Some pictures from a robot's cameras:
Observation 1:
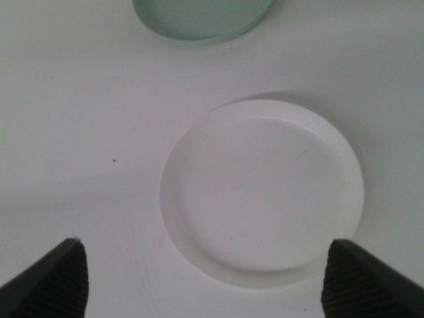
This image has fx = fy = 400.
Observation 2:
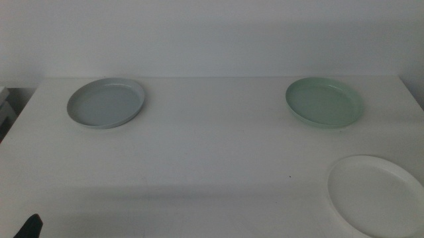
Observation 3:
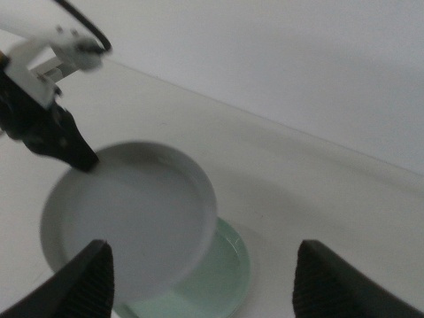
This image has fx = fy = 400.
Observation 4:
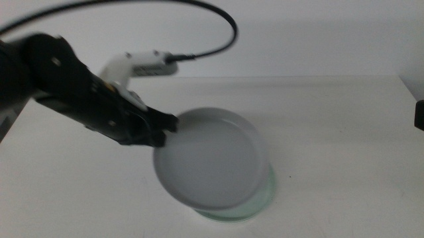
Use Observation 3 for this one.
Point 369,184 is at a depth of 621 mm.
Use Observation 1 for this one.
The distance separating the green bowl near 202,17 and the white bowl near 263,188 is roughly 236 mm.
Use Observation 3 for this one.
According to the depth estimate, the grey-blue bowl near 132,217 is 438 mm from the camera.
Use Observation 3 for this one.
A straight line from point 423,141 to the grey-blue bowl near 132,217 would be 441 mm long.
